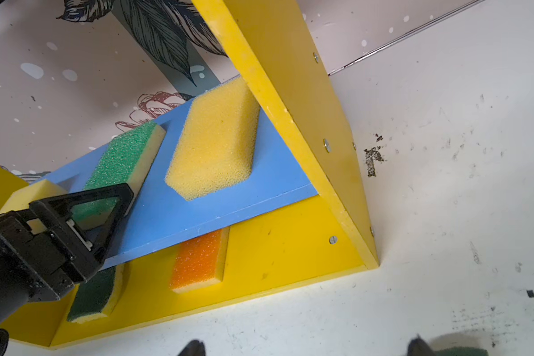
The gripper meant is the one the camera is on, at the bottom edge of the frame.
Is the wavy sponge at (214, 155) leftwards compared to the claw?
yes
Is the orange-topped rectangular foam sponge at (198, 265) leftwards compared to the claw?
yes
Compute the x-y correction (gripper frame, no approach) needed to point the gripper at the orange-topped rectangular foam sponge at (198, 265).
Move 13 centimeters to the left and 17 centimeters down.
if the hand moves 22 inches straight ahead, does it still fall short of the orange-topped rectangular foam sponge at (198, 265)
no
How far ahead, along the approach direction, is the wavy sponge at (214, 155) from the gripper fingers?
16 centimeters ahead.
